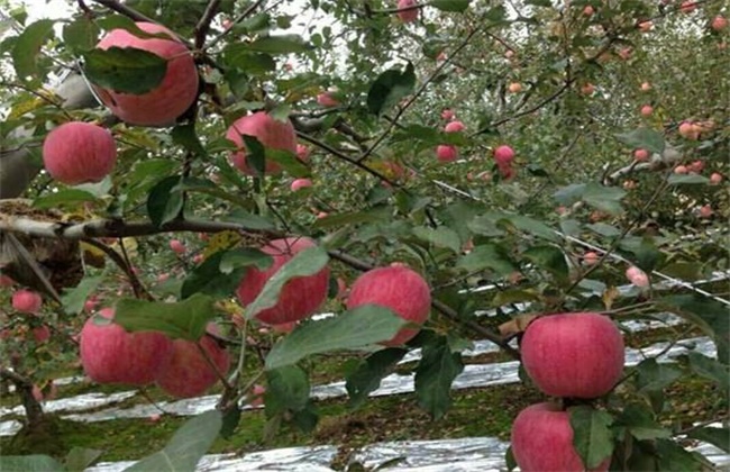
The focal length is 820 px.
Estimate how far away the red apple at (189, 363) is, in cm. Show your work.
Endpoints: (162, 369), (229, 369)
Real span ≈ 6.2 cm
Apparent span = 229 - 162 = 67 px
Depth = focal length * real span / apparent span = 820 * 6.2 / 67 = 75.9 cm
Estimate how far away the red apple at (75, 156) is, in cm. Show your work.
Endpoints: (42, 153), (117, 153)
Real span ≈ 9.0 cm
Apparent span = 117 - 42 = 75 px
Depth = focal length * real span / apparent span = 820 * 9.0 / 75 = 98.4 cm
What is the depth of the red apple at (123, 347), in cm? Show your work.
Endpoints: (79, 343), (171, 343)
Real span ≈ 8.2 cm
Apparent span = 171 - 79 = 92 px
Depth = focal length * real span / apparent span = 820 * 8.2 / 92 = 73.1 cm
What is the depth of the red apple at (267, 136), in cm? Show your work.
Endpoints: (226, 138), (296, 138)
Real span ≈ 6.8 cm
Apparent span = 296 - 226 = 70 px
Depth = focal length * real span / apparent span = 820 * 6.8 / 70 = 79.7 cm
